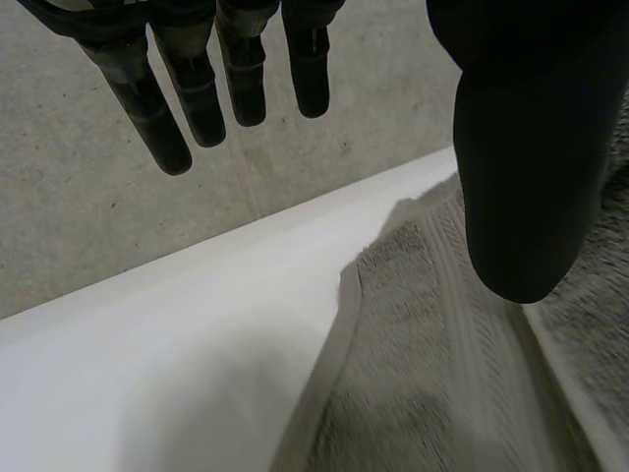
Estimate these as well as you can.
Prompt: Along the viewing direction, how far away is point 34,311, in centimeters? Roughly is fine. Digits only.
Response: 51

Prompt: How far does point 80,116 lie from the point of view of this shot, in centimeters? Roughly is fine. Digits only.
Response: 54

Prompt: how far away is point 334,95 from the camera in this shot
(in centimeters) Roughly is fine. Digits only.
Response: 73

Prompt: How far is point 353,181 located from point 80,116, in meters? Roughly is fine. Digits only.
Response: 0.47

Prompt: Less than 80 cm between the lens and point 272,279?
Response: Yes

